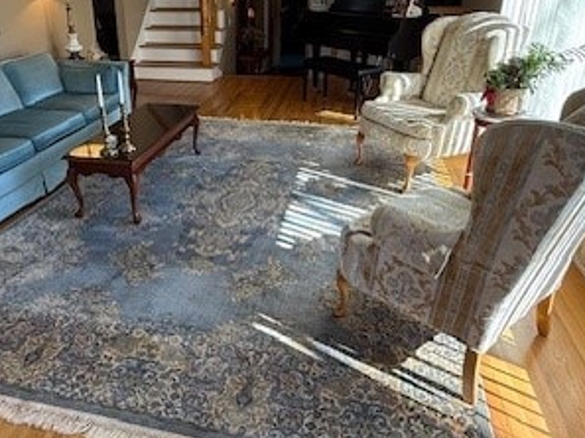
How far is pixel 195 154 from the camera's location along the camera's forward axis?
388cm

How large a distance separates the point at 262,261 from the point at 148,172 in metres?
1.45

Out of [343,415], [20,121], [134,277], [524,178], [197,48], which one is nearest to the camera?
[524,178]

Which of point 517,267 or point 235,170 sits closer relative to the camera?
point 517,267

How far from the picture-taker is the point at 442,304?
1.80m

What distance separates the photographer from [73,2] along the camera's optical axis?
15.2 feet

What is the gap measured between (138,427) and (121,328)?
1.70 ft

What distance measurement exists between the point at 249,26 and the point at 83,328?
20.5ft

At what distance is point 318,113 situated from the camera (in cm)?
505

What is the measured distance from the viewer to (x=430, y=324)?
72.5 inches

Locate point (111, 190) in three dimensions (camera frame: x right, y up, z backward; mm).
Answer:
(-1269, 207, -3287)

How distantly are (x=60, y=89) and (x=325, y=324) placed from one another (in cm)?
313

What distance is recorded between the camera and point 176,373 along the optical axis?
1.89 m

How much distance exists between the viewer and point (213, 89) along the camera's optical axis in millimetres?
5955

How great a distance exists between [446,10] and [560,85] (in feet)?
8.55

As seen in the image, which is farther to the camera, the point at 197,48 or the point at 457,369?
the point at 197,48

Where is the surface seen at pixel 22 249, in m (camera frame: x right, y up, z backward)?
(-1.49, -0.16, -2.58)

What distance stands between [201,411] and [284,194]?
1.78 meters

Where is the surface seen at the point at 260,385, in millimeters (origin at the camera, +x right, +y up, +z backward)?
(-134, -598, -1870)

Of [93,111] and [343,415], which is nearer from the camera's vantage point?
[343,415]

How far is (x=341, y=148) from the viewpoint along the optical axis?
161 inches

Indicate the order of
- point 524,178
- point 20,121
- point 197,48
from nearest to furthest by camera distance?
point 524,178
point 20,121
point 197,48

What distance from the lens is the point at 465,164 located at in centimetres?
391
